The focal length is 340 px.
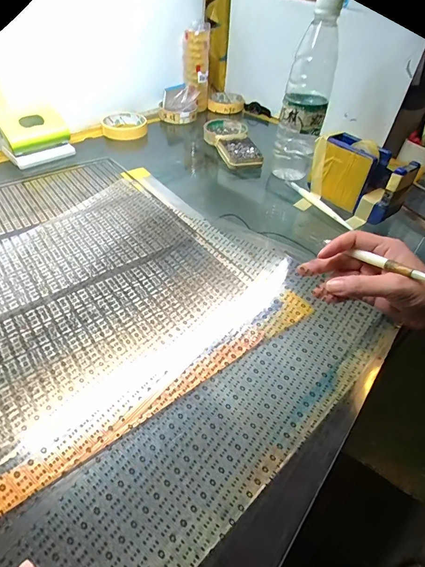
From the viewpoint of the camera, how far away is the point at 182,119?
28.62 inches

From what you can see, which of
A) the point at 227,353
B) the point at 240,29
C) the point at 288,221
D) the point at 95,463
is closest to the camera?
the point at 95,463

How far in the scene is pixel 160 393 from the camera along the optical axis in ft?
0.896

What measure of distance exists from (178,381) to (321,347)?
130mm

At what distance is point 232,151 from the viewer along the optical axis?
619mm

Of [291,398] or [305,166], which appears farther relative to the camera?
[305,166]

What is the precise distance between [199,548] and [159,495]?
0.130 ft

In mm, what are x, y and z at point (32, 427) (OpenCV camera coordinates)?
(-134, 107, 246)

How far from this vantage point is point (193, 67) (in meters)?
0.743

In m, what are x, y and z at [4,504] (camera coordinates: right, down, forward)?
(-0.134, 0.143, 0.212)

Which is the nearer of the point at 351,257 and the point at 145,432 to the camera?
the point at 145,432

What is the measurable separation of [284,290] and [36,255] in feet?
0.921

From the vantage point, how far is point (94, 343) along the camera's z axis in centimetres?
30.2

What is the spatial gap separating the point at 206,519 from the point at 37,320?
0.225 meters

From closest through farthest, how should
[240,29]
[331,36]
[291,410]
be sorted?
[291,410] → [331,36] → [240,29]

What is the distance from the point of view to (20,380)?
0.271m

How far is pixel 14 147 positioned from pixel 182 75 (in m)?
0.412

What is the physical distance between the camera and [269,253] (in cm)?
37.6

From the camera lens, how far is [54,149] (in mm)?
582

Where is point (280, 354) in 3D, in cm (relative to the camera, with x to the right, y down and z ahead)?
(6.1, 6.4, 30.2)

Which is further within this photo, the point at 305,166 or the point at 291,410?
the point at 305,166

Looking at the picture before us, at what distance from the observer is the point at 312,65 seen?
19.87 inches

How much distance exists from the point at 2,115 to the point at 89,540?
599mm
